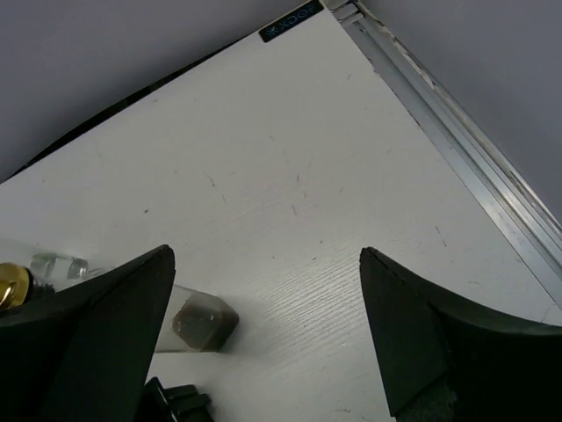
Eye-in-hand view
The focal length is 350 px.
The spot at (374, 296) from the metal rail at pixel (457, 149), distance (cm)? Around 35.0 cm
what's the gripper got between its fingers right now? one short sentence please the gripper isn't holding anything between its fingers.
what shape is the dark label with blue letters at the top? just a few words a thin rectangle
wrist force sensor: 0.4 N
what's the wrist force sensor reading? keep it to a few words 0.4 N
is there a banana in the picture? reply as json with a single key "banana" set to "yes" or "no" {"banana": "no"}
